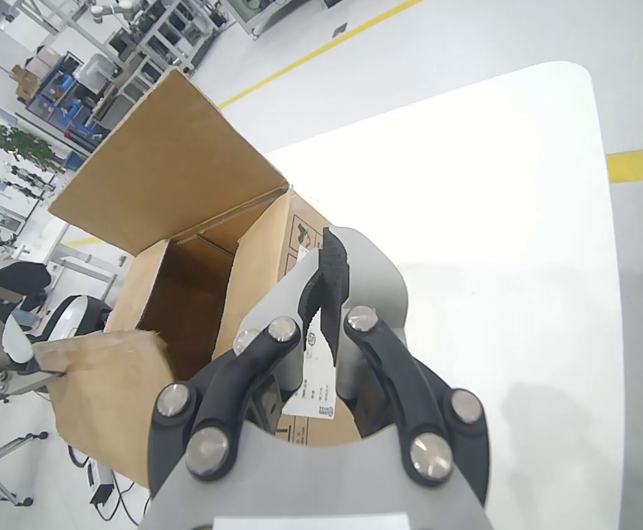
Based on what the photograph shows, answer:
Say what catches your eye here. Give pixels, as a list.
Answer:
- white label (313, 380)

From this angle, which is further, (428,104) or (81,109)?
(81,109)

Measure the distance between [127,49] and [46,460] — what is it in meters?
4.94

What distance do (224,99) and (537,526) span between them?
352.4 cm

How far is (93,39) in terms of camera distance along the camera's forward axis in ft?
13.43

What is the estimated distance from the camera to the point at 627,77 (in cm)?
83.1

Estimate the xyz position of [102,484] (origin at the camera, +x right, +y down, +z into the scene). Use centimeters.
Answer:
(-106.9, 107.5, 142.1)

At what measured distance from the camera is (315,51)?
7.162ft

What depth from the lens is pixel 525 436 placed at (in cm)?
22.3

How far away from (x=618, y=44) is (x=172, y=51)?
16.456 ft

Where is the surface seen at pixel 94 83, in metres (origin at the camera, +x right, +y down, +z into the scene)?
(-3.371, -2.684, 4.138)

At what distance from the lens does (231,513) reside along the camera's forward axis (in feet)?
0.17

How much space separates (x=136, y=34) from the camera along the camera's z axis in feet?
12.72

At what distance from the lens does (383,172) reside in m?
0.42

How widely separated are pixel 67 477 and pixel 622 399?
2609 mm

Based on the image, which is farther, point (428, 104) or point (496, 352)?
point (428, 104)

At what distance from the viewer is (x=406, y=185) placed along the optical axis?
0.39 meters

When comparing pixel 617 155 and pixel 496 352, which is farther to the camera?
pixel 617 155
